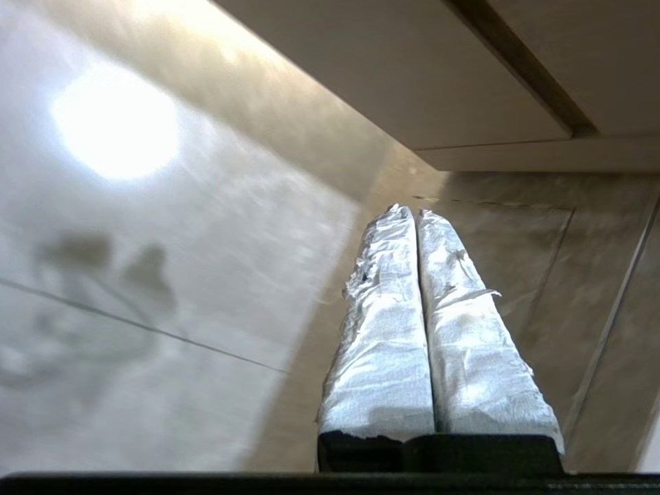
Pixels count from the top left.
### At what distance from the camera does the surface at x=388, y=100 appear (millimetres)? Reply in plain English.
The camera sees the surface at x=388, y=100 at a depth of 484 mm.

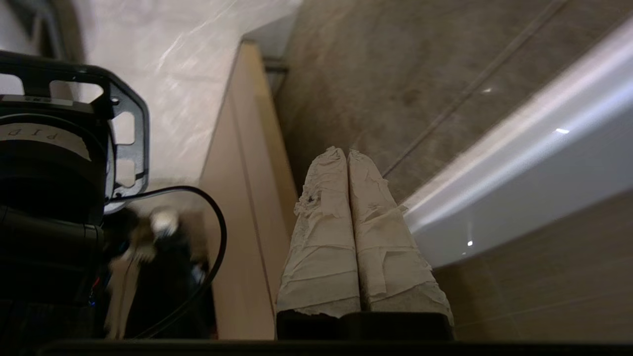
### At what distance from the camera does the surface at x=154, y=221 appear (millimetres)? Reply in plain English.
The camera sees the surface at x=154, y=221 at a depth of 1352 mm.

